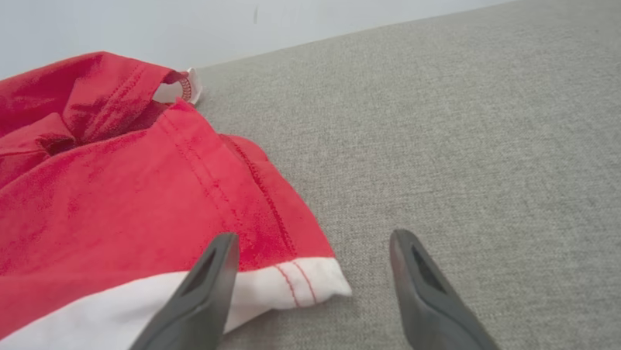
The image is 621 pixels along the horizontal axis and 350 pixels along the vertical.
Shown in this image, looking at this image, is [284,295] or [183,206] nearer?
[284,295]

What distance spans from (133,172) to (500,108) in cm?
18.8

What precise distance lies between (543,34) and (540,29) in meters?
0.010

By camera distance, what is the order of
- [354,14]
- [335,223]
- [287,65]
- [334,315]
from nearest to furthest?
1. [334,315]
2. [335,223]
3. [287,65]
4. [354,14]

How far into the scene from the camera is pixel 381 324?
0.379 feet

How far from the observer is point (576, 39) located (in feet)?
0.779

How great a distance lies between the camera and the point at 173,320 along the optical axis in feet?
0.258

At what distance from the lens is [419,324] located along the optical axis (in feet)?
0.267

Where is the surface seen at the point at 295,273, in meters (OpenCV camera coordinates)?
(-0.005, 0.034, 0.128)

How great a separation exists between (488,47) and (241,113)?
16.2cm

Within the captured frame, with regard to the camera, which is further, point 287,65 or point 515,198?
point 287,65

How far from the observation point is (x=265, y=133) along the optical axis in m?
0.221

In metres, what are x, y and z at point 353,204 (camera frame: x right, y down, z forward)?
(0.018, 0.012, 0.160)

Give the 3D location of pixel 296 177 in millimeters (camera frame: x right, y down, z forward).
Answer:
(-6, 1, 183)

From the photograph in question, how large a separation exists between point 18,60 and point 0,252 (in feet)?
1.833

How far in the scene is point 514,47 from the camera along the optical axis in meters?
0.244

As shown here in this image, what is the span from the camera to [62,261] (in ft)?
0.543

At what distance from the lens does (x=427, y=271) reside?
9.3cm

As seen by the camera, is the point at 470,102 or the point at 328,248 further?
the point at 470,102

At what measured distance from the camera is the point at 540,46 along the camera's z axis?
9.38 inches

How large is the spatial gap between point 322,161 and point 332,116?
4.1cm

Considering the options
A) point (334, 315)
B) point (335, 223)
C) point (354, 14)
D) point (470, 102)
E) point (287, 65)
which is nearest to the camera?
point (334, 315)

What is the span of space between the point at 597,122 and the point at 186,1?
0.517 meters
